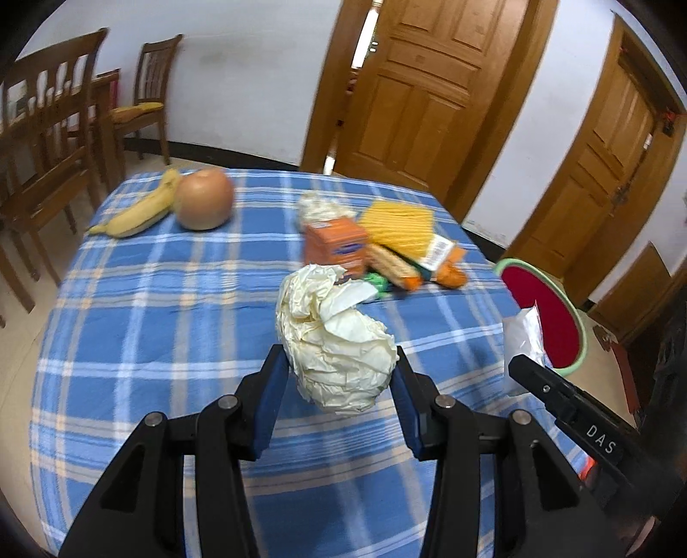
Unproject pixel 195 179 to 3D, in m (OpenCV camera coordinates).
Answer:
(-0.146, -0.105, 0.223)

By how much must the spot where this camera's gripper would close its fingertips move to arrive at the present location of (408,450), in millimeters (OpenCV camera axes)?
(51, 89, 32)

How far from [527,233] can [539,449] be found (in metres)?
1.670

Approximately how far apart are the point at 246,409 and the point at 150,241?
0.831 ft

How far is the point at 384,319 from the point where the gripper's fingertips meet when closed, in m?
0.120

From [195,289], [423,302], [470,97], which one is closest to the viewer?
[195,289]

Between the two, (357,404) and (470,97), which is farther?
(470,97)

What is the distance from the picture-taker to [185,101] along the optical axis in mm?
1158

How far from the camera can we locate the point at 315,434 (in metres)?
0.159

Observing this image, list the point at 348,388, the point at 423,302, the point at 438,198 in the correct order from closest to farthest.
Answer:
the point at 348,388 < the point at 423,302 < the point at 438,198

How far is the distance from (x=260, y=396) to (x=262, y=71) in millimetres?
1547

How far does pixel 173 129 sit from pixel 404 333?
76.48 inches

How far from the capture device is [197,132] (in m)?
1.321

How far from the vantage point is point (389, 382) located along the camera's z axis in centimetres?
10.5

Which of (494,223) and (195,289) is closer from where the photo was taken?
(195,289)

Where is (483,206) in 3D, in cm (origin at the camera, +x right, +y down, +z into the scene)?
(79.9, -43.5, 127.8)

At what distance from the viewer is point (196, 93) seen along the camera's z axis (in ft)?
3.684

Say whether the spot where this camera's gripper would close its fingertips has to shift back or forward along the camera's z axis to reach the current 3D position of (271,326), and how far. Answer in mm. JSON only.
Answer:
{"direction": "forward", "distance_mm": 77}

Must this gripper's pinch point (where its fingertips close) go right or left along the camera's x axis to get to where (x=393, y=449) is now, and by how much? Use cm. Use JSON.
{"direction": "right", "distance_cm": 3.8}

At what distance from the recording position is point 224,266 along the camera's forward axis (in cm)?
23.5

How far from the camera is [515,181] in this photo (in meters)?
1.112

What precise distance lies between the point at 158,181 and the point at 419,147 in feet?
4.867

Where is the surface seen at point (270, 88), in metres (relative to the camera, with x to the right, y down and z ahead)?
(-0.372, -1.043, 1.091)

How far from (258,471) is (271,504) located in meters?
0.024

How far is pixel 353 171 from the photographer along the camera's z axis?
1.664 metres

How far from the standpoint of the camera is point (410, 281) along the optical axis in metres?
0.247
